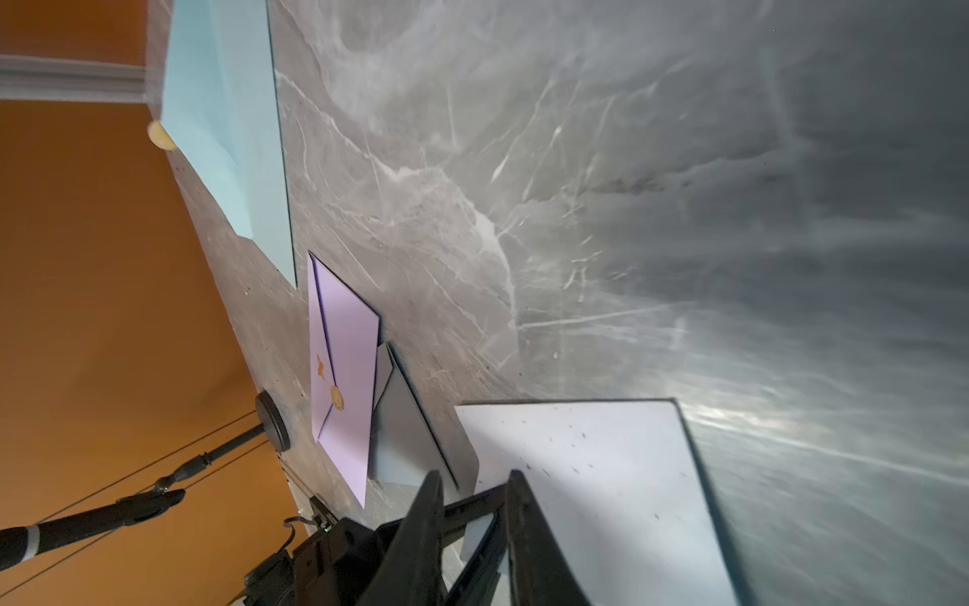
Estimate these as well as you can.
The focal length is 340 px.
how far to the lilac envelope at (344, 322) from the fingertips
A. 21.6 centimetres B. 10.9 centimetres
A
